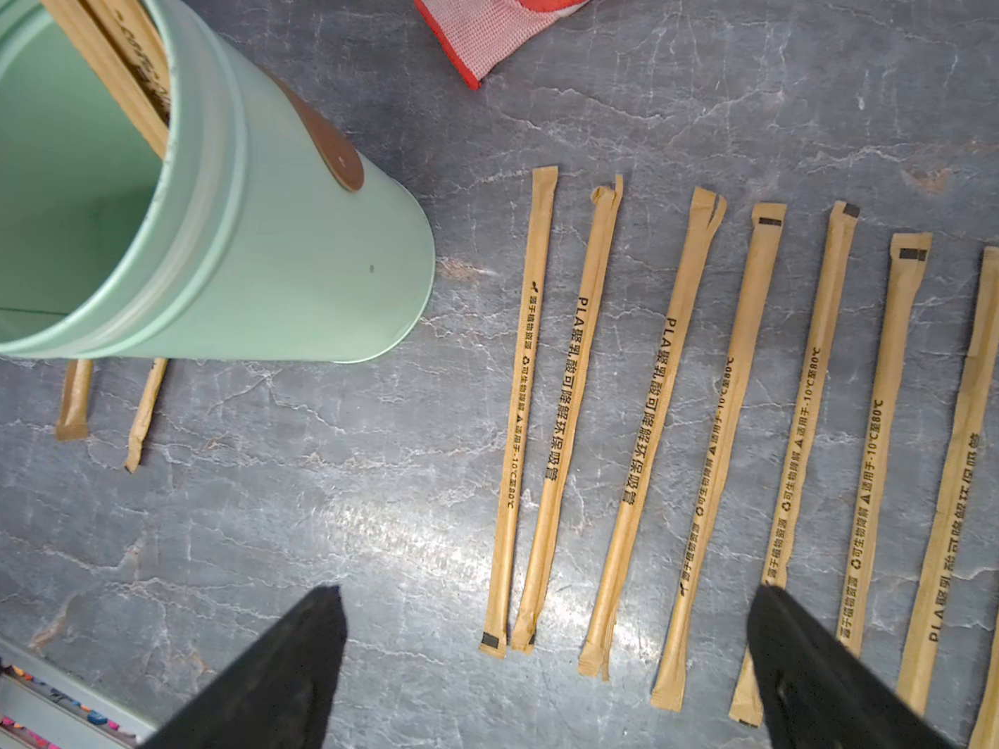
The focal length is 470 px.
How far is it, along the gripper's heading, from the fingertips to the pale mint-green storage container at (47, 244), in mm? 90 millimeters.
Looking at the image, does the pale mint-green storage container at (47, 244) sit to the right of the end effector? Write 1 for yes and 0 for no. 0
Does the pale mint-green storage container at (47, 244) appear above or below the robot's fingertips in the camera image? Above.
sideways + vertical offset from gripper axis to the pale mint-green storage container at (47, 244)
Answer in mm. Left 164 millimeters, up 47 millimeters.
